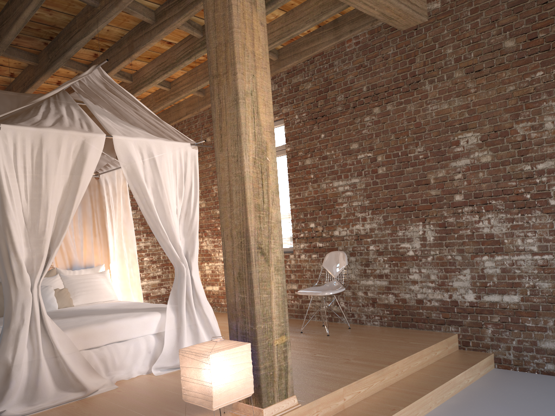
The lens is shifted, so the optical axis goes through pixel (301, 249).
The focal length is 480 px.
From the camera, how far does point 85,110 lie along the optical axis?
5.05 m

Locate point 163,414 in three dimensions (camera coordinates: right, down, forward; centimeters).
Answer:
(-92, 111, 320)

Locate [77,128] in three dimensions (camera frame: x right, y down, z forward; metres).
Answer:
(-1.83, -0.99, 3.90)

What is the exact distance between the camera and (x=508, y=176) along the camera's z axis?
440 centimetres

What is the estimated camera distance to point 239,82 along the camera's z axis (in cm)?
290

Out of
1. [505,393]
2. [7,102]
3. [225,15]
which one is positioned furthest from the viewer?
[7,102]

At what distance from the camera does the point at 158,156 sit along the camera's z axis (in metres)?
4.36

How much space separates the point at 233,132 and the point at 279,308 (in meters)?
1.15

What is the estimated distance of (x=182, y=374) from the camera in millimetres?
2880

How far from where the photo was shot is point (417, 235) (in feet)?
16.7

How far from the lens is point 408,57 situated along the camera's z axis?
16.4ft

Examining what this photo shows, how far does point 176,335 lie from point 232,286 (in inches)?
64.5

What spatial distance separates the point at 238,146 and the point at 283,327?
118cm

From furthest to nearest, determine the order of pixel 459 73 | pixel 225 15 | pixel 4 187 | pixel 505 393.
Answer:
1. pixel 459 73
2. pixel 505 393
3. pixel 4 187
4. pixel 225 15

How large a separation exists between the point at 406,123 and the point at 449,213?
107 centimetres

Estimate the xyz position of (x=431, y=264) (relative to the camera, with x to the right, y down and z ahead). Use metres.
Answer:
(1.36, 0.15, 5.00)

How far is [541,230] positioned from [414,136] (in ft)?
5.23

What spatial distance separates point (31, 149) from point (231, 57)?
1.81 m

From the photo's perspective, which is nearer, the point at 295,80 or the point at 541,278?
the point at 541,278

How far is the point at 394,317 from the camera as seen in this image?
5350mm

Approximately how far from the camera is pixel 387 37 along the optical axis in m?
5.14

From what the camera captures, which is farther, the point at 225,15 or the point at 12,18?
the point at 12,18
